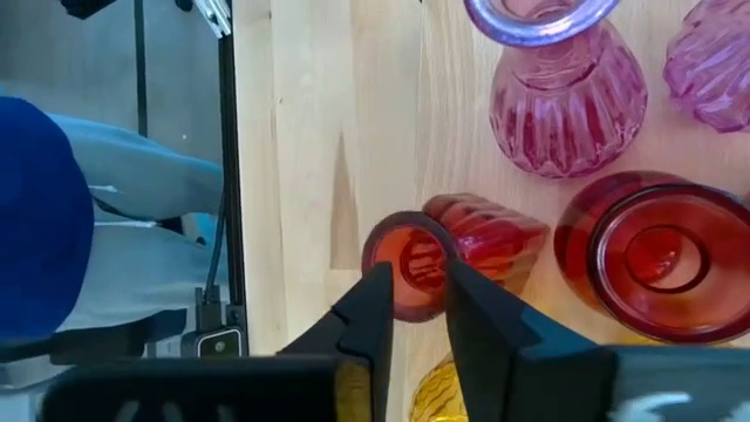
1. How far should the end effector advance along its axis to be level with the small red vase near column 451, row 249? Report lengths in m. Roughly is fine. Return JSON.
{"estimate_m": 0.01}
2. If I want the fingers aimed exactly at the small red vase near column 451, row 249, how do I shift them without going forward? Report lengths in m. Roughly is fine. Return JSON. Use signs: + is right and up.
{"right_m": 0.01, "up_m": 0.00}
3. What is the distance between the camera and the larger red vase near column 659, row 257? Report lengths in m. Roughly is fine. Return JSON.
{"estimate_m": 0.11}
4. How much lateral travel brings the tool tip in line with the larger red vase near column 659, row 257? Report lengths in m. Roughly is fine. Return JSON. Use signs: + is right.
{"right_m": 0.07}
